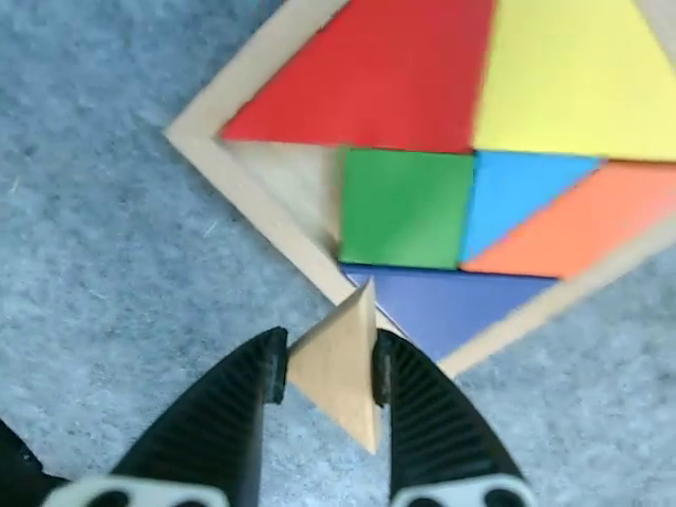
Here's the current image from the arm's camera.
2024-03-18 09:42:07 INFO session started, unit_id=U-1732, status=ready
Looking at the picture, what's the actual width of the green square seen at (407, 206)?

~0.036 m

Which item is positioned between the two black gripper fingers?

A plain wooden triangular piece is between the two black gripper fingers.

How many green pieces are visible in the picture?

One green piece.

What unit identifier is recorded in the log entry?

U-1732

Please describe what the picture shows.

The picture shows a gripper holding a plain wooden triangular piece beside a wooden tray of colourful geometric puzzle pieces on a mottled blue-grey surface.

